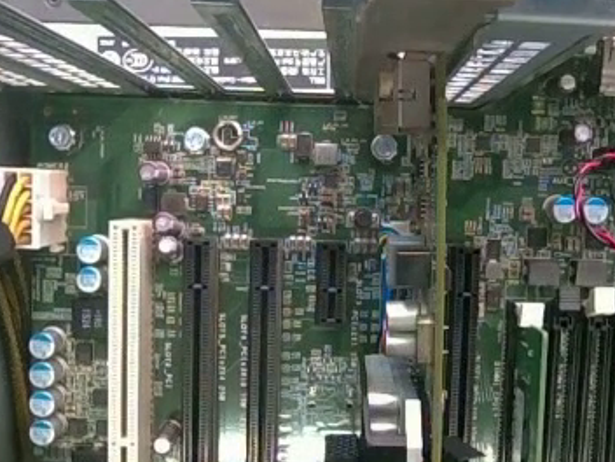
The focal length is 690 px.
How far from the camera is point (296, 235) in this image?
0.22 metres

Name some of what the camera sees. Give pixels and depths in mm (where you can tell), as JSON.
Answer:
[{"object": "green motherboard", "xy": [297, 216], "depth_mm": 218}, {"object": "gpu", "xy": [400, 417]}]

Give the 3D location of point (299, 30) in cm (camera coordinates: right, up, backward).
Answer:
(-0.1, 3.8, -13.2)

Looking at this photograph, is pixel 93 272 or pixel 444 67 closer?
pixel 444 67

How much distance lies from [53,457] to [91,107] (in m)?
0.11

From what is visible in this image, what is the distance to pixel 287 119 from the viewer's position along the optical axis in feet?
0.71

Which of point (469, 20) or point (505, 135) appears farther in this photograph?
point (505, 135)

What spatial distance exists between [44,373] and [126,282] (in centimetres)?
3.9

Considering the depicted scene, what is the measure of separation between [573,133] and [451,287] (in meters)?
0.06

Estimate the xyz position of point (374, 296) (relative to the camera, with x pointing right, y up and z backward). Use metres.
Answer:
(0.022, -0.021, -0.217)

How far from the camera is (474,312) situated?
0.21 m

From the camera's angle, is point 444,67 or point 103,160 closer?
point 444,67

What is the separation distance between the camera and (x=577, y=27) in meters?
0.11

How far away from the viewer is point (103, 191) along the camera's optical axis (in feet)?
0.73

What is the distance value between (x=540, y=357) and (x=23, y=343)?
15.8cm

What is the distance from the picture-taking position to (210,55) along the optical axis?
161mm

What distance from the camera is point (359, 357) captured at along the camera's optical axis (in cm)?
21.9

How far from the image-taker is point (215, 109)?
218 millimetres
